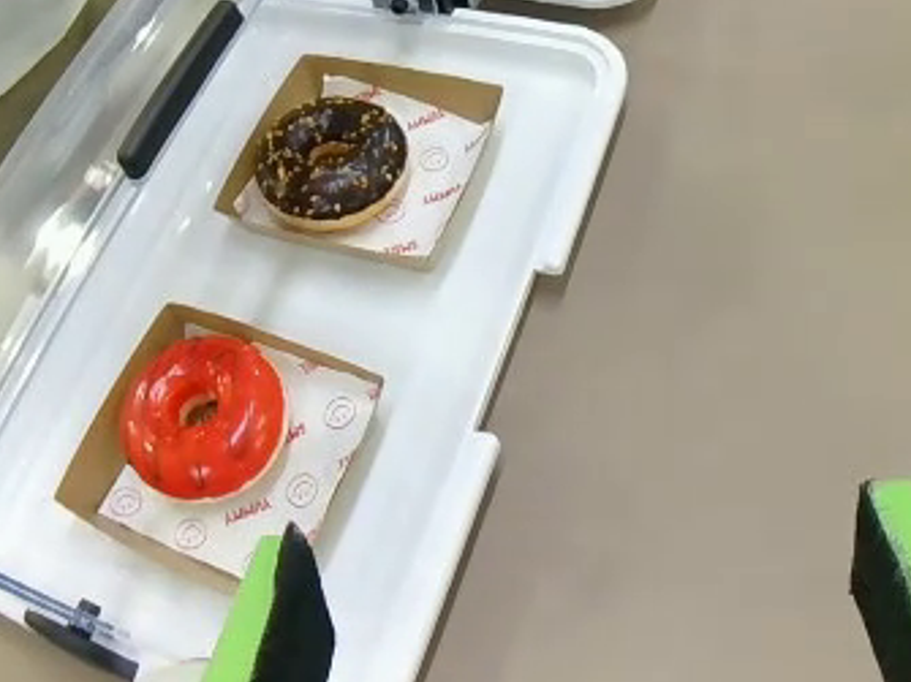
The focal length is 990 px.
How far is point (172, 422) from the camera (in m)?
0.490
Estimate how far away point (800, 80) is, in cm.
61.7
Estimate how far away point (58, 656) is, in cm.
46.0
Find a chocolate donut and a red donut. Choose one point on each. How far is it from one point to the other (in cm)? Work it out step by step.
Chocolate donut: at (333, 156), depth ~ 58.5 cm
Red donut: at (202, 414), depth ~ 50.2 cm
Offset across the image ~ 15.4 cm
Depth offset = 58.5 - 50.2 = 8.3 cm
Total distance = sqrt(offset across the image**2 + depth offset**2) = sqrt(15.4**2 + 8.3**2) = 17.5 cm
